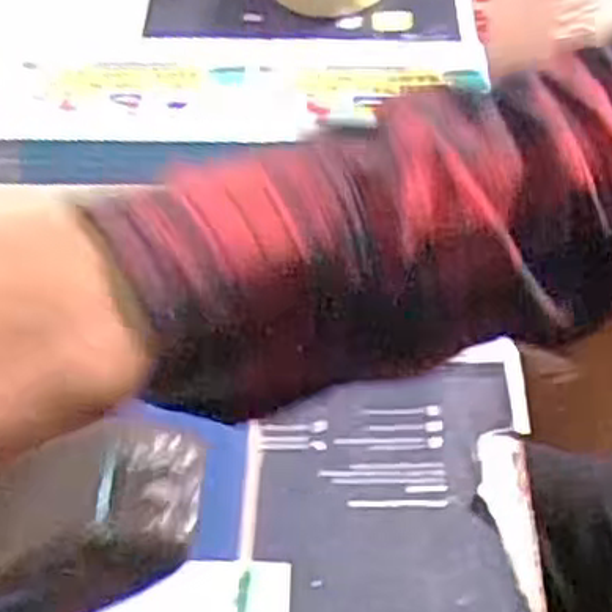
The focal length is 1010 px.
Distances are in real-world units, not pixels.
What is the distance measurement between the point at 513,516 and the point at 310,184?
290mm

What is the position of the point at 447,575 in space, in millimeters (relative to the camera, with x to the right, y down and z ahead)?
(66, 125, 462)

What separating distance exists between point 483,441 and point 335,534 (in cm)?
8.9

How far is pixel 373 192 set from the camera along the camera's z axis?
24.7 centimetres

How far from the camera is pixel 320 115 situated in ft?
2.078

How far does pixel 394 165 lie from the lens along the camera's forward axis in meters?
0.249

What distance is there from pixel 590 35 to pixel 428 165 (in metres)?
1.525

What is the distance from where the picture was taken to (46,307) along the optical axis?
217 mm

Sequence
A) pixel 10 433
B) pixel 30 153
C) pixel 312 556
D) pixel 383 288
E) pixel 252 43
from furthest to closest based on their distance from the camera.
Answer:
pixel 252 43
pixel 30 153
pixel 312 556
pixel 383 288
pixel 10 433

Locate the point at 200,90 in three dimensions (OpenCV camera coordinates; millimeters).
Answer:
(-67, -139, 660)

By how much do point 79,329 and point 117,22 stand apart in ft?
2.090

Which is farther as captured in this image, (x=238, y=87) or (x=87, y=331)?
(x=238, y=87)

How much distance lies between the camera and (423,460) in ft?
1.643

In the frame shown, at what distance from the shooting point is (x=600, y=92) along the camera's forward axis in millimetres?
292

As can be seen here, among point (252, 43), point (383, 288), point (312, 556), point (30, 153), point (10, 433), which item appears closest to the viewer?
point (10, 433)

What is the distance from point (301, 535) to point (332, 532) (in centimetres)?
1.5

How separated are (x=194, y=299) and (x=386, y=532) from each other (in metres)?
0.282

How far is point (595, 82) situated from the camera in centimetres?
29.4

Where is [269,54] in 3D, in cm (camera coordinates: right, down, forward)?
(-2.3, -16.6, 67.0)

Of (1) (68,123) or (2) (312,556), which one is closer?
(2) (312,556)

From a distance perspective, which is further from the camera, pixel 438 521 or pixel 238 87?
pixel 238 87

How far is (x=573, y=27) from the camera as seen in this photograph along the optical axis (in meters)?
1.608

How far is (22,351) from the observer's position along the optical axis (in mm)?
214
